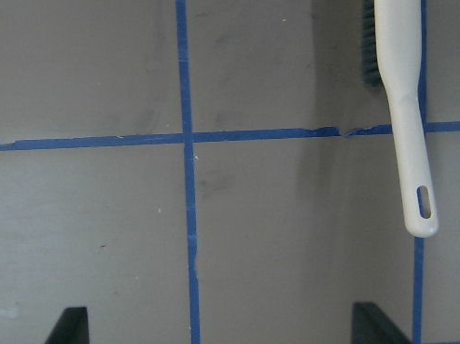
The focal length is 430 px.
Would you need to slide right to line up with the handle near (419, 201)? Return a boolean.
True
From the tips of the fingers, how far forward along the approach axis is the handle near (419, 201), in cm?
20.4 cm
